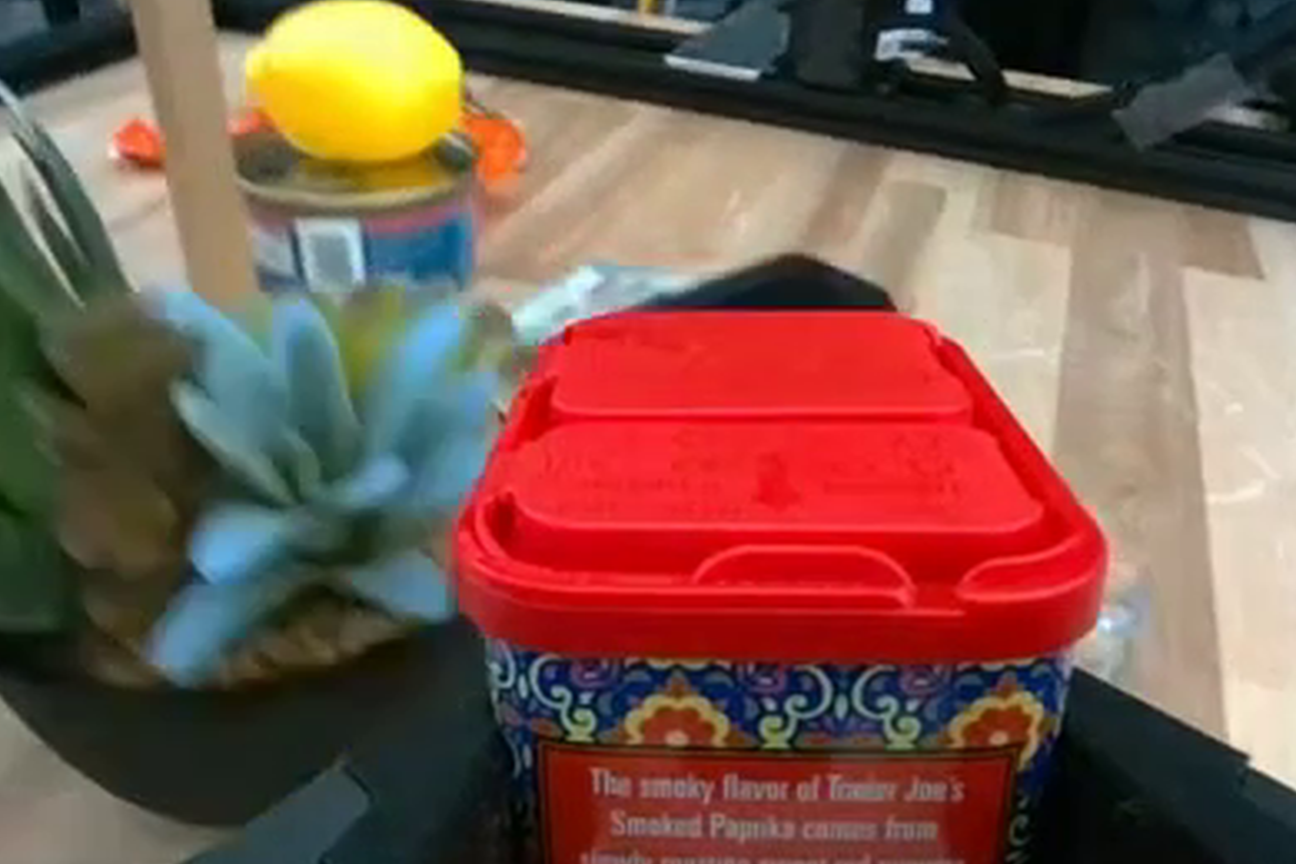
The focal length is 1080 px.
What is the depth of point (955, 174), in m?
0.528
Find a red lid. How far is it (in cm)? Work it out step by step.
Pixel: (769, 493)
Edges: (480, 486), (1065, 486)
Size in pixels = 1065 - 480 = 585 px
True size ≈ 4.2 cm
Depth = focal length · true size / size in pixels = 1080 · 4.2 / 585 = 7.8 cm
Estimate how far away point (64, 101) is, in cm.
53.6
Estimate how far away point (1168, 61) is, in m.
0.543
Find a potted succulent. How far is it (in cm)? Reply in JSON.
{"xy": [141, 476], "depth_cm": 14.2}
